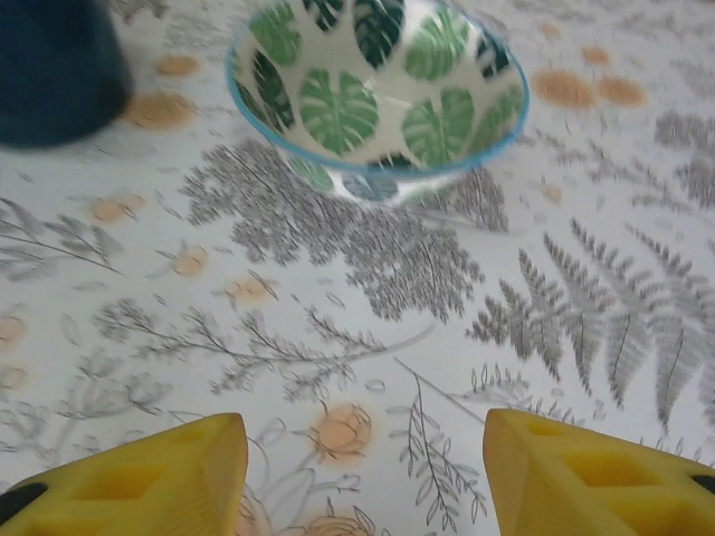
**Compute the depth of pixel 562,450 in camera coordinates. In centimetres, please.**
The camera is 7.1 centimetres from pixel 562,450.

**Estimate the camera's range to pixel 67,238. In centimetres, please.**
Looks like 18.2 centimetres.

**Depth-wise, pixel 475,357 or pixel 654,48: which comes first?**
Pixel 475,357.

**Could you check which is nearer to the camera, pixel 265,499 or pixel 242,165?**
That would be pixel 265,499.

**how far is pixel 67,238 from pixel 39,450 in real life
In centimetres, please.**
I get 8.5 centimetres.

